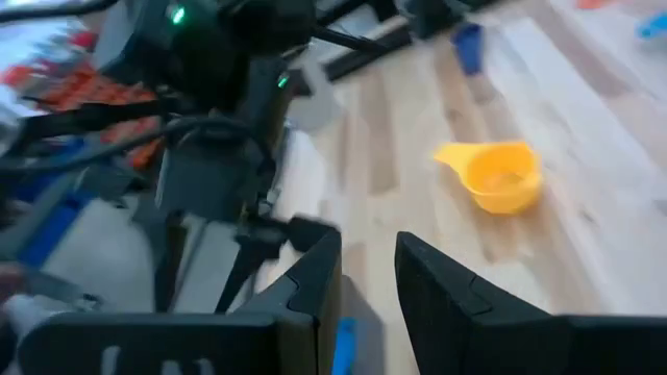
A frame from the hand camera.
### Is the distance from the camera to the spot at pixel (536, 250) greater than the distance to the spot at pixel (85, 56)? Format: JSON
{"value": false}

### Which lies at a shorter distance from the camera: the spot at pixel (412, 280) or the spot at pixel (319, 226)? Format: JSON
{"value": "spot at pixel (412, 280)"}

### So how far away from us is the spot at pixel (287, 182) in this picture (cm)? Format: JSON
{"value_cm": 63.9}

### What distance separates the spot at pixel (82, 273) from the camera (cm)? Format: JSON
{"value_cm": 254.8}

